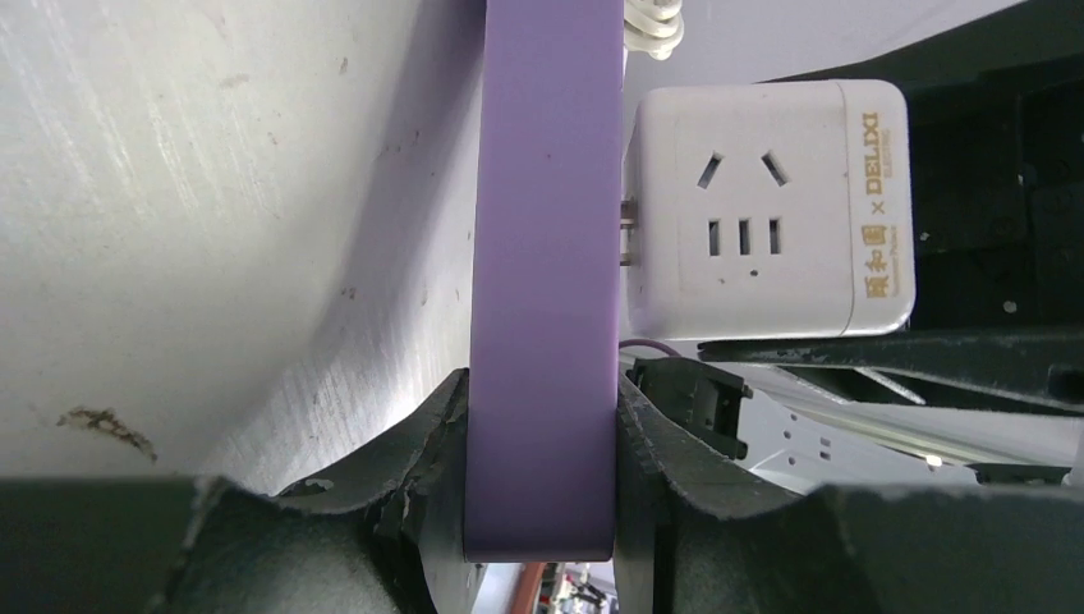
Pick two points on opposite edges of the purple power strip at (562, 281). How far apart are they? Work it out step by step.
Actual size ≈ 3.4 cm
Edges: (474, 278), (618, 283)
Size in pixels = √((618 − 474)² + (283 − 278)²) = 144 px
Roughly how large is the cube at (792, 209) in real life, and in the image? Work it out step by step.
Actual size ≈ 6.7 cm
Edges: (634, 215), (910, 206)
Size in pixels = √((910 − 634)² + (215 − 206)²) = 276 px
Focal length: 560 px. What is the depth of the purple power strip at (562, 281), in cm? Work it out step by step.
Depth = focal length × actual size ÷ size in pixels = 560 × 3.4 ÷ 144 = 13.2 cm
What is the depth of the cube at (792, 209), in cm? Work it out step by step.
Depth = focal length × actual size ÷ size in pixels = 560 × 6.7 ÷ 276 = 13.6 cm
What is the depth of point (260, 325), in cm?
8.9
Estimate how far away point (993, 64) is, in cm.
15.4
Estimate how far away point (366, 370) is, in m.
0.140
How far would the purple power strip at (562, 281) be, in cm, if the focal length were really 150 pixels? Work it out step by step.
Depth = focal length × actual size ÷ size in pixels = 150 × 3.4 ÷ 144 = 3.5 cm
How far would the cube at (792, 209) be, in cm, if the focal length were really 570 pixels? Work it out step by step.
Depth = focal length × actual size ÷ size in pixels = 570 × 6.7 ÷ 276 = 13.8 cm
